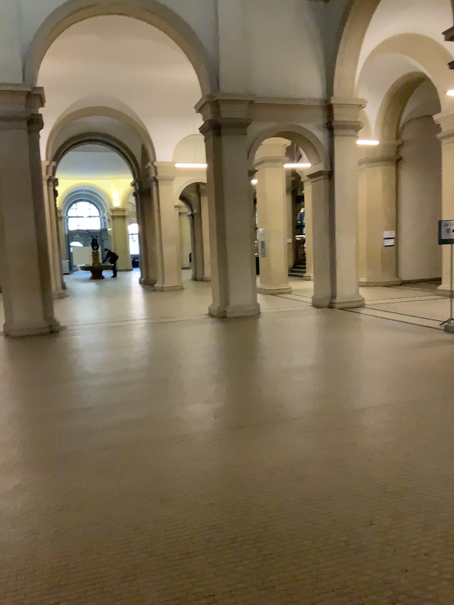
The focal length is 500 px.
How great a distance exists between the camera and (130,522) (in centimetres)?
283

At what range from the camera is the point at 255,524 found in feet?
9.07

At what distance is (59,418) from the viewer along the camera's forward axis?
455cm

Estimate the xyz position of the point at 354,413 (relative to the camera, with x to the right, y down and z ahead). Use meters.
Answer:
(1.13, 1.03, 4.40)

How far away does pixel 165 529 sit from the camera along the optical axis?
2.75 m

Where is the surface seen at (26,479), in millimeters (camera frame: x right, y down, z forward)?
(-1354, 1246, 3398)

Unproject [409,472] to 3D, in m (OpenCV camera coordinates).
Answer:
(1.20, 1.16, 3.29)

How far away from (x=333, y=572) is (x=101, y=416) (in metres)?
2.77

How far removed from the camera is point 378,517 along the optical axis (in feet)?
9.12

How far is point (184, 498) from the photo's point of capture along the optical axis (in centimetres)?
307

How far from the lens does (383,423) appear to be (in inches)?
163

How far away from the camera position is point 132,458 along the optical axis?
144 inches

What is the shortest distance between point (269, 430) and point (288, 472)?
2.53ft

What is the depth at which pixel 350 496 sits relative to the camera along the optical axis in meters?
3.02

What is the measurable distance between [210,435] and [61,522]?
4.83ft
